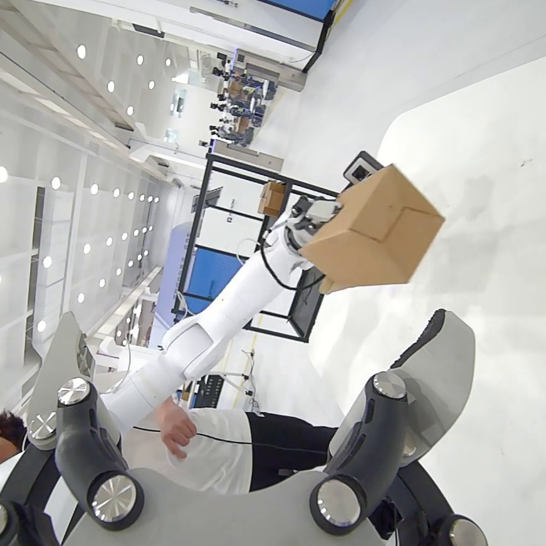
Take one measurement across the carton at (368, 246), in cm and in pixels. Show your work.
True span ≈ 14.4 cm
Edge pixels: (336, 291), (413, 183)
Apparent span = √((413 − 336)² + (291 − 183)²) = 133 px
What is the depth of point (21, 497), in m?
0.076
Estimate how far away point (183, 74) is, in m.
5.337
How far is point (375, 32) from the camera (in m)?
2.511
